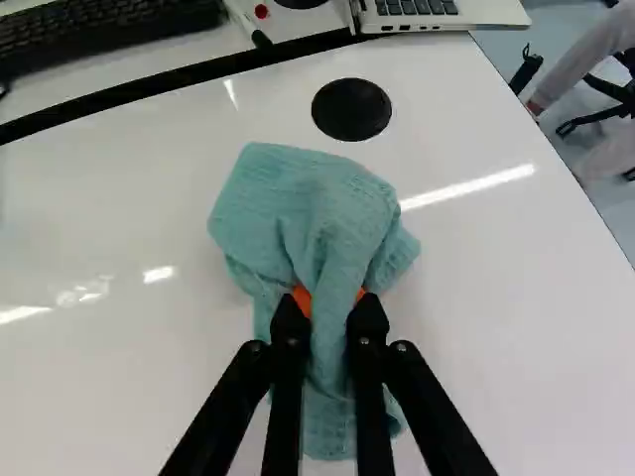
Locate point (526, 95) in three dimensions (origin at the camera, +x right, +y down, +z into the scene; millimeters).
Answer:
(1076, -815, 1244)

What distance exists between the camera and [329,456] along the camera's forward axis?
0.453ft

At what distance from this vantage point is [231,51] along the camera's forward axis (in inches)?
11.62

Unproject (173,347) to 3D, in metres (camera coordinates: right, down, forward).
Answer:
(-0.128, 0.084, 0.197)

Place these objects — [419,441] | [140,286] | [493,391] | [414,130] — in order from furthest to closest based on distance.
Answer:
[414,130] → [140,286] → [493,391] → [419,441]

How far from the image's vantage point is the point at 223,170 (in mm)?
248

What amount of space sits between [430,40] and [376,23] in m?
0.074

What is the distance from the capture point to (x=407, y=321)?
0.202 metres

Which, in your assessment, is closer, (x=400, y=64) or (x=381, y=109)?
(x=381, y=109)

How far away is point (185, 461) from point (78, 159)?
329mm

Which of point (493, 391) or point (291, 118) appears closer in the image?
point (493, 391)

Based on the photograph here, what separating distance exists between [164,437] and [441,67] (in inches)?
18.19

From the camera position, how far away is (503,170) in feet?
0.801

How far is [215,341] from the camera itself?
199 millimetres

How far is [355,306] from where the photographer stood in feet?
0.428

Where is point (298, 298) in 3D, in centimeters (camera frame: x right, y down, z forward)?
(-1.7, 3.1, 14.3)

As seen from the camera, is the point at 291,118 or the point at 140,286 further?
the point at 291,118

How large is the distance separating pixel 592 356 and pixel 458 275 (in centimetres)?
12.8

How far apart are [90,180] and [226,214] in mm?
194

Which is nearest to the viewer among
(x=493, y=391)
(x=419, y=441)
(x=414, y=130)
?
(x=419, y=441)

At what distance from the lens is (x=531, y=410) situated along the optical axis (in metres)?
0.182

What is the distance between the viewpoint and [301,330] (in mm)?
124

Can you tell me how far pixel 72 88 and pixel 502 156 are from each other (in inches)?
20.05
